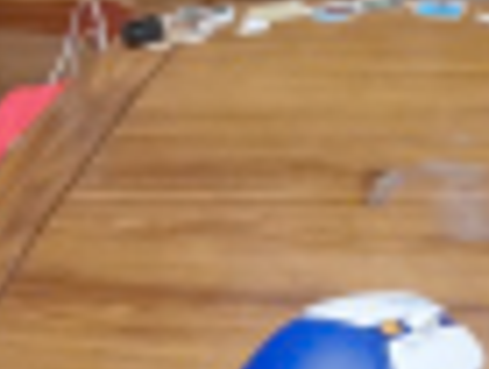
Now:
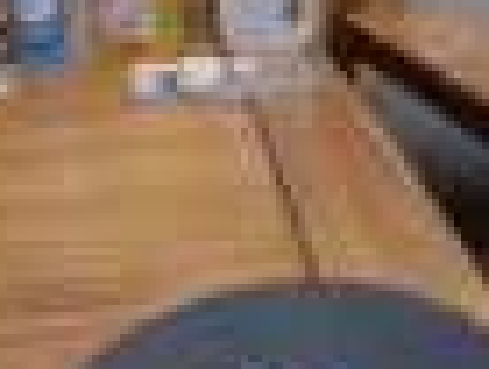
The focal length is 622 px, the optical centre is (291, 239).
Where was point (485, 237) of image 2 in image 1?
out of view
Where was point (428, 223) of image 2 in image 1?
out of view
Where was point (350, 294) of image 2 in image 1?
out of view
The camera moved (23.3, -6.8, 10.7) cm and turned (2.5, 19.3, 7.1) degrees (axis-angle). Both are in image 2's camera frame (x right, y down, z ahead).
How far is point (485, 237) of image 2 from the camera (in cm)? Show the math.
Same point in image 1: out of view, so can't triangulate
Depth by eye ≈ 138.3 cm
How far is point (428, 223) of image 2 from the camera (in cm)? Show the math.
Same point in image 1: out of view, so can't triangulate
Depth by eye ≈ 33.5 cm
